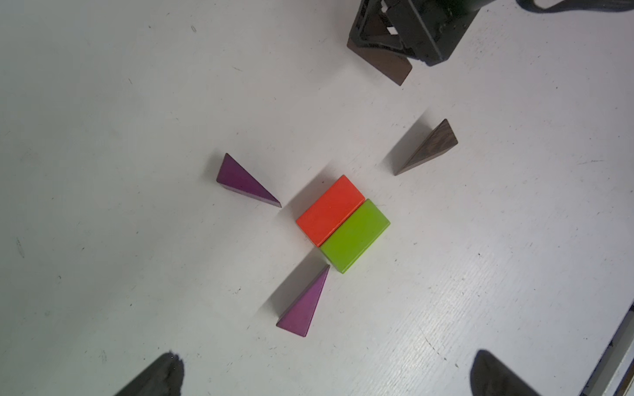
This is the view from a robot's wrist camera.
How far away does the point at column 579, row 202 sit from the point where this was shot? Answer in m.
0.299 meters
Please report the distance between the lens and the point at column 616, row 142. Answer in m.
0.312 meters
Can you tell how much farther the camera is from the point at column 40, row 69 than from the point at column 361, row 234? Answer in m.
0.044 meters
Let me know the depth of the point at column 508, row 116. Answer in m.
0.311 meters
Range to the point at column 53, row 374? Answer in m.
0.255 meters
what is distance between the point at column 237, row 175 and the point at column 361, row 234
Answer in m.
0.119 meters
